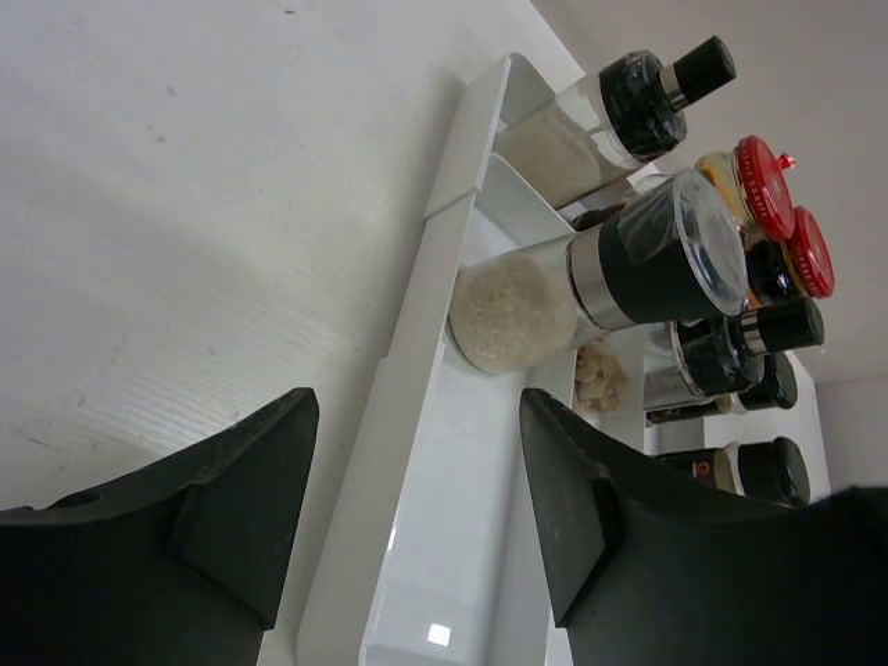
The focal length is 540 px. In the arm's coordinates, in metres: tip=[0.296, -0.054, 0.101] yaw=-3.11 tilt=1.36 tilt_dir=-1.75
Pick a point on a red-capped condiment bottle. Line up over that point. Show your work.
Red-capped condiment bottle: pixel (747, 174)
Going straight down, the gripper lands at: (264, 448)
Offset right in the picture ≈ 0.201 m
Offset up in the picture ≈ 0.161 m
Picture right, in the arm's axes = (cos(yaw), sin(yaw)) = (cos(-3.11), sin(-3.11)) = (-1.000, -0.032)
Picture up, in the arm's axes = (-sin(yaw), cos(yaw)) = (0.032, -1.000)
Move = offset right · picture right + offset up · picture up = 0.201 · (-1.000, -0.032) + 0.161 · (0.032, -1.000) = (-0.196, -0.167) m
New position = tip + move = (0.296, -0.054) + (-0.196, -0.167) = (0.100, -0.221) m
Length of the move = √((-0.196)² + (-0.167)²) = 0.257 m
Lined up before moving (within 0.02 m)? 0.257 ≥ 0.02, so no
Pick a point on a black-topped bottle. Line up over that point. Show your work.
Black-topped bottle: pixel (618, 118)
Going straight down, the gripper lands at: (264, 448)
Offset right in the picture ≈ 0.130 m
Offset up in the picture ≈ 0.179 m
Picture right, in the arm's axes = (cos(yaw), sin(yaw)) = (cos(-3.11), sin(-3.11)) = (-1.000, -0.032)
Picture up, in the arm's axes = (-sin(yaw), cos(yaw)) = (0.032, -1.000)
Move = offset right · picture right + offset up · picture up = 0.130 · (-1.000, -0.032) + 0.179 · (0.032, -1.000) = (-0.124, -0.183) m
New position = tip + move = (0.296, -0.054) + (-0.124, -0.183) = (0.172, -0.237) m
Length of the move = √((-0.124)² + (-0.183)²) = 0.221 m
Lined up before moving (within 0.02 m)? 0.221 ≥ 0.02, so no
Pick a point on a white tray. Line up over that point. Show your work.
White tray: pixel (430, 576)
Going straight down, the gripper lands at: (264, 448)
Offset right in the picture ≈ 0.087 m
Offset up in the picture ≈ -0.047 m
Picture right, in the arm's axes = (cos(yaw), sin(yaw)) = (cos(-3.11), sin(-3.11)) = (-1.000, -0.032)
Picture up, in the arm's axes = (-sin(yaw), cos(yaw)) = (0.032, -1.000)
Move = offset right · picture right + offset up · picture up = 0.087 · (-1.000, -0.032) + (-0.047) · (0.032, -1.000) = (-0.089, 0.044) m
New position = tip + move = (0.296, -0.054) + (-0.089, 0.044) = (0.207, -0.010) m
Length of the move = √((-0.089)² + 0.044²) = 0.099 m
Lined up before moving (within 0.02 m)? 0.099 ≥ 0.02, so no
